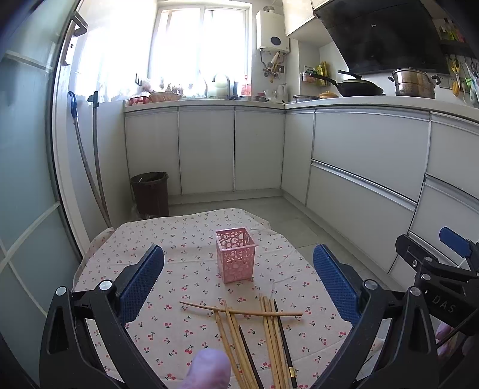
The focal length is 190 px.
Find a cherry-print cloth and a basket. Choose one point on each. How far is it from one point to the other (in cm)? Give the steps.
Cherry-print cloth: pixel (168, 331), depth ≈ 24.8 cm
Basket: pixel (242, 261), depth ≈ 36.7 cm
Difference in the image plane ≈ 17.2 cm
Depth difference = 36.7 - 24.8 = 11.9 cm
Distance = √(difference in the image plane² + depth difference²) = √(17.2² + 11.9²) = 20.9 cm
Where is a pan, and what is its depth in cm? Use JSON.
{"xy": [355, 87], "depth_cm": 80.3}
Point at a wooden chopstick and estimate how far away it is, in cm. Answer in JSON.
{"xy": [205, 307], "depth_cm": 31.0}
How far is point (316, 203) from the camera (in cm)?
107.1
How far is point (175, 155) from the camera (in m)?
1.23
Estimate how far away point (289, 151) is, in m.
1.34
